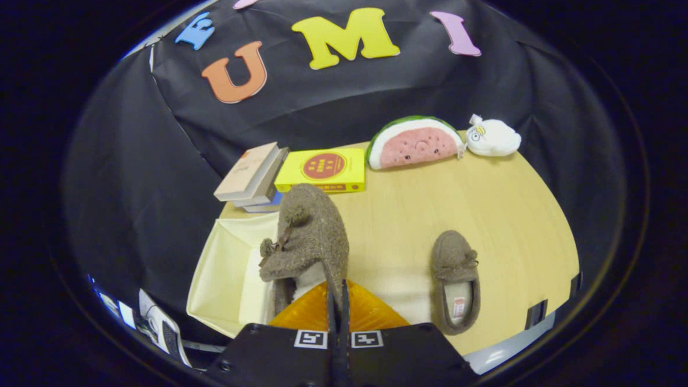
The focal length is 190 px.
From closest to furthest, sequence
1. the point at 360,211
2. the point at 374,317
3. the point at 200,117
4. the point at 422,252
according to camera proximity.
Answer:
the point at 374,317 < the point at 422,252 < the point at 360,211 < the point at 200,117

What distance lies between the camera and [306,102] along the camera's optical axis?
2.321 feet

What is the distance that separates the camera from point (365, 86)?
0.650 metres

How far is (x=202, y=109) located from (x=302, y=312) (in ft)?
3.523

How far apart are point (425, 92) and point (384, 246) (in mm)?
724

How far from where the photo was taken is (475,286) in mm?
207

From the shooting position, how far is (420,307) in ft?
0.851

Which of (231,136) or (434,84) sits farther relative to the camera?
(231,136)

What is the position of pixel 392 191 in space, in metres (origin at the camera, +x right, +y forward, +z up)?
(0.132, 0.505, 0.006)

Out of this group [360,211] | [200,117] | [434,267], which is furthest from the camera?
[200,117]

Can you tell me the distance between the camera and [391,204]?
471 mm

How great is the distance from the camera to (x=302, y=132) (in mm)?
813

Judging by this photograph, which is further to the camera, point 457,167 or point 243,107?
point 243,107

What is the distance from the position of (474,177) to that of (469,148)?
13.3 cm

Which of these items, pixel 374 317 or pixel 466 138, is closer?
pixel 374 317

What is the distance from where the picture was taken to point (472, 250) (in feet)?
0.791

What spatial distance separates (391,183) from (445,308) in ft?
1.321

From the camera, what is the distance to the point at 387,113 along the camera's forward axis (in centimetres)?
73.3

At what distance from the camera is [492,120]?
0.439m

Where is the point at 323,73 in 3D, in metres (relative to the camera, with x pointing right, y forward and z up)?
(-0.083, 0.611, 0.558)

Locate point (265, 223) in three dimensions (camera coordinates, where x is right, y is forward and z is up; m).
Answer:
(-0.146, 0.325, -0.063)

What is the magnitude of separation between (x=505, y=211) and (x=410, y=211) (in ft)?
0.879

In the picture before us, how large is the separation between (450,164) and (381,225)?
0.336 metres
